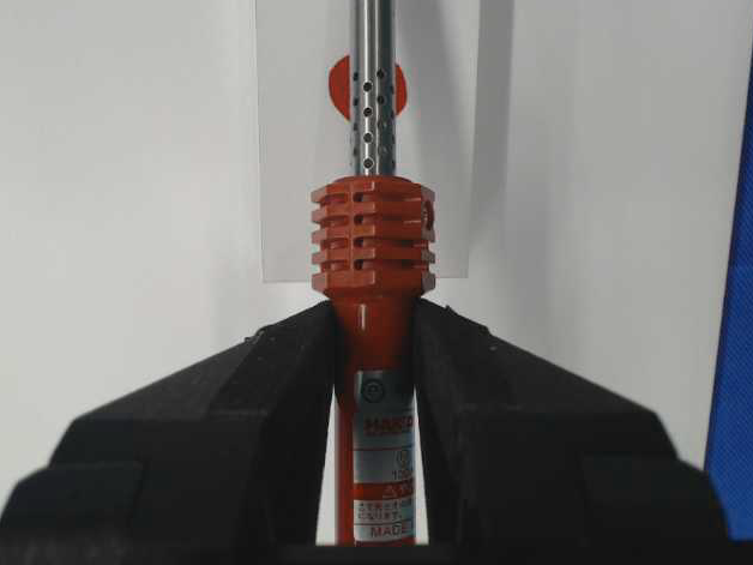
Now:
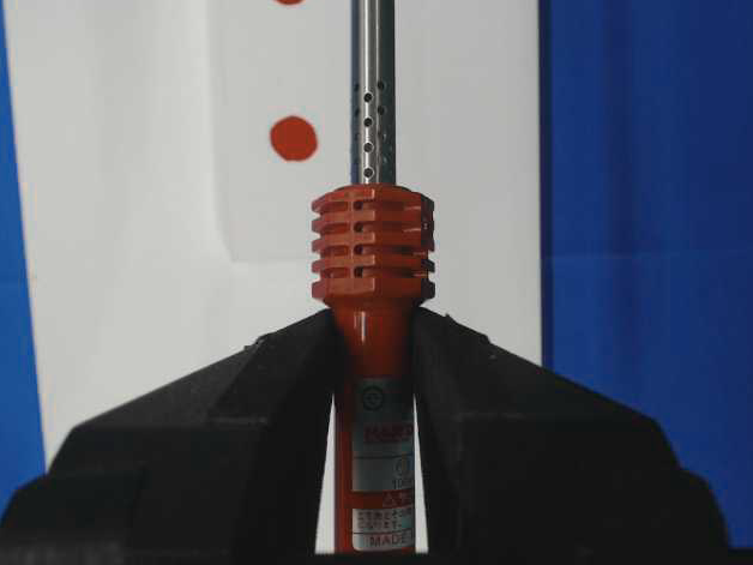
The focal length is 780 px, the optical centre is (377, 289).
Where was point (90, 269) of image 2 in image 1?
[52, 275]
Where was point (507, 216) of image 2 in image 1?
[681, 208]
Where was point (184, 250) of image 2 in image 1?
[193, 249]
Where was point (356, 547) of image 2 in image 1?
moved
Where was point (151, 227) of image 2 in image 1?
[143, 214]
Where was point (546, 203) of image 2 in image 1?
[739, 189]
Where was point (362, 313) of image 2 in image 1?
moved
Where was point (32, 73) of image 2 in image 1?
out of view
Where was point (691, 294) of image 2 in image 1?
out of view
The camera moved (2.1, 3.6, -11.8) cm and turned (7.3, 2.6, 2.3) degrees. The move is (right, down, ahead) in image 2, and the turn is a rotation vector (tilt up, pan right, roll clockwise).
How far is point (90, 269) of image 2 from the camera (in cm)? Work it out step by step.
Match in image 1: (52, 275)
Lens distortion: small
With the camera's turn undone = (52, 275) rotated by (-7.3, -2.6, -2.3) degrees = (9, 390)
Parallax in y = 390 - 269 = 121 px
Pixels from centre = 390 - 289 = 101 px
Depth = (focal length × move down - pixels from centre × move ahead) / parallax = (780 × 3.6 - 101 × (-11.8)) / 121 = (2808 - (-1191.8)) / 121 = 3999.8 / 121 = 33.1 cm
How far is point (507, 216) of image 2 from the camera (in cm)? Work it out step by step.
Match in image 1: (681, 208)
Lens distortion: small
With the camera's turn undone = (681, 208) rotated by (-7.3, -2.6, -2.3) degrees = (638, 297)
Parallax in x = 638 - 507 = 131 px
Pixels from centre = 638 - 377 = 261 px
Depth = (focal length × move right - pixels from centre × move ahead) / parallax = (780 × 2.1 - 261 × (-11.8)) / 131 = (1638 - (-3079.8)) / 131 = 4717.8 / 131 = 36.0 cm
